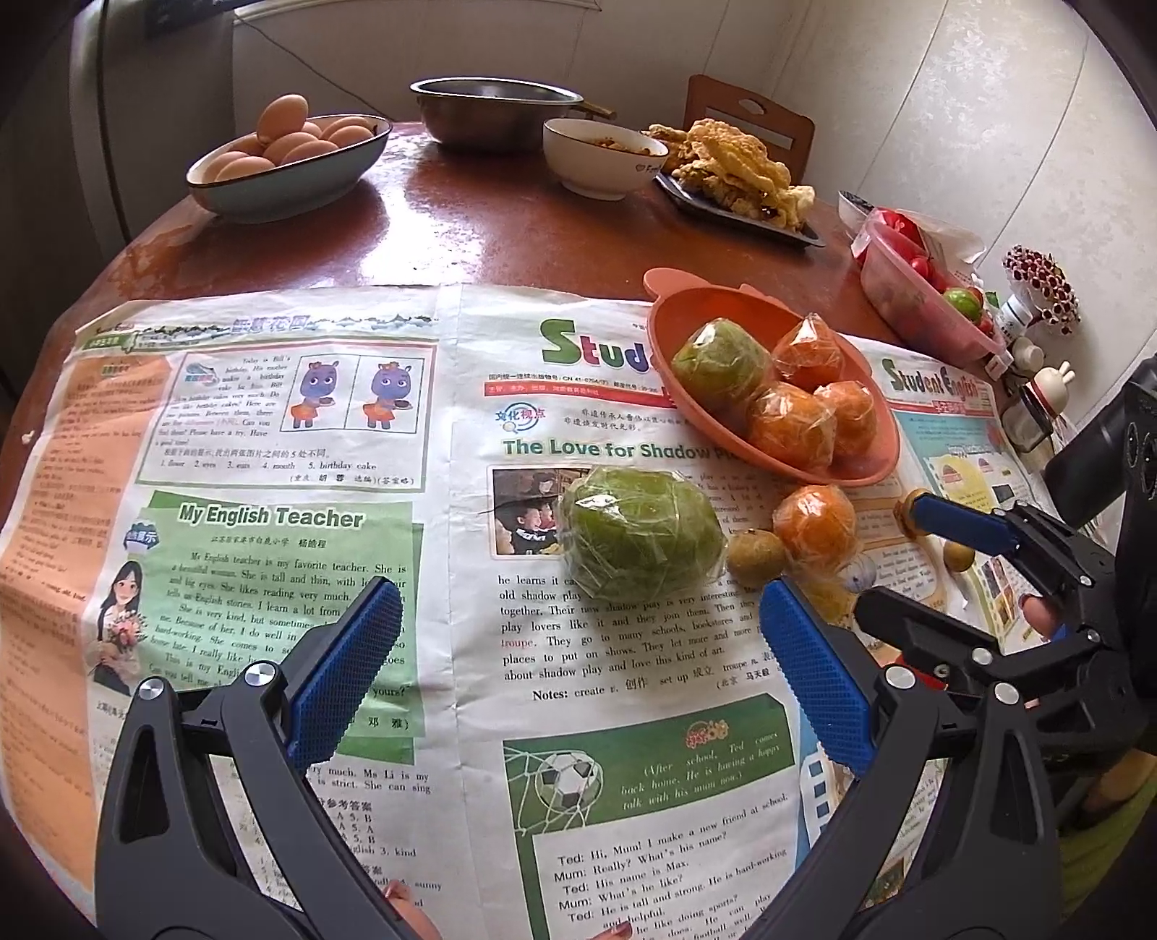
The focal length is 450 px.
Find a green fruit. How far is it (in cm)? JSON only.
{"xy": [641, 533], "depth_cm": 12.4}
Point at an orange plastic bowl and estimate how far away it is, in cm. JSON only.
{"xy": [688, 301], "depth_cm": 23.1}
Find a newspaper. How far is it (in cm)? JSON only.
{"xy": [560, 765], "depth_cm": 11.4}
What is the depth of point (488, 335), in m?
0.206
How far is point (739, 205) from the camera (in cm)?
39.2
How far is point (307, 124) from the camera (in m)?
0.261
